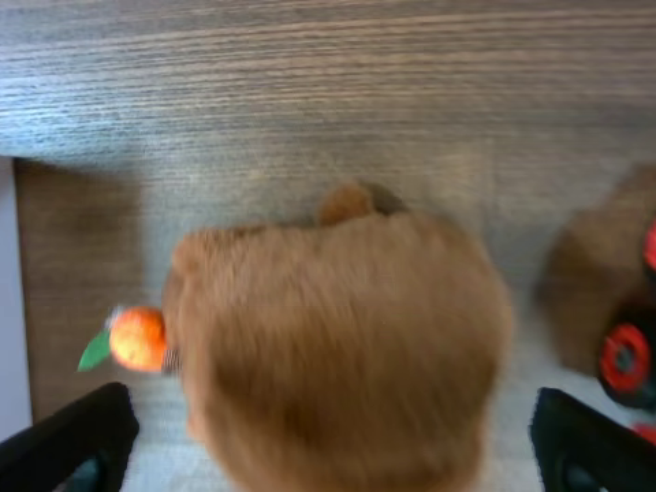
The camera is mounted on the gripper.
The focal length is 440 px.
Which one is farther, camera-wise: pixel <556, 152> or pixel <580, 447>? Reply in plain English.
Pixel <556, 152> is further.
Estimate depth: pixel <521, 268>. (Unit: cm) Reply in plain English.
Maybe 17.0 centimetres.
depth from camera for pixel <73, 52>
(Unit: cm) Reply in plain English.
About 17.7 centimetres.
